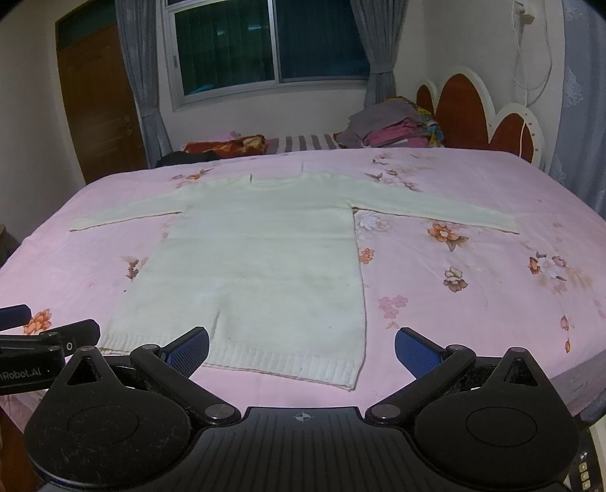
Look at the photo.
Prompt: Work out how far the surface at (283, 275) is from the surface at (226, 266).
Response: Estimated: 99mm.

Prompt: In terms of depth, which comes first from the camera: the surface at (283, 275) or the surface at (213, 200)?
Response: Closer: the surface at (283, 275)

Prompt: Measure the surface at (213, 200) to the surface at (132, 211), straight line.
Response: ~234mm

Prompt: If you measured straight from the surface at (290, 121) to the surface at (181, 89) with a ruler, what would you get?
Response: roughly 988mm

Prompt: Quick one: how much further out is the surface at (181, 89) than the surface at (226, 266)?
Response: That's about 1453mm.

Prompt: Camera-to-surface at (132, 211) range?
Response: Depth: 639mm.

